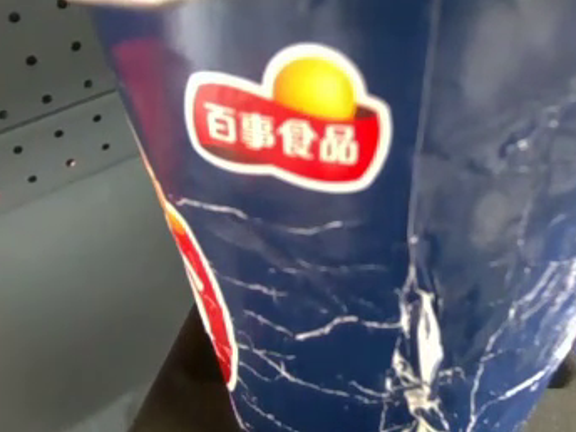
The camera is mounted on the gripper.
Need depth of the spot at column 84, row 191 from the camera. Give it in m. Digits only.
0.372
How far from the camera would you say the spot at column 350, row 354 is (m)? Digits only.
0.049
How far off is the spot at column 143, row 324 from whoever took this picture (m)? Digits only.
0.311
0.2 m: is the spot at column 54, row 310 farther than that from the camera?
yes
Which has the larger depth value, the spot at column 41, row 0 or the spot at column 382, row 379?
spot at column 41, row 0
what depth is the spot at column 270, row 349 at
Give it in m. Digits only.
0.051
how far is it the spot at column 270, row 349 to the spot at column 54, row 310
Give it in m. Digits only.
0.294
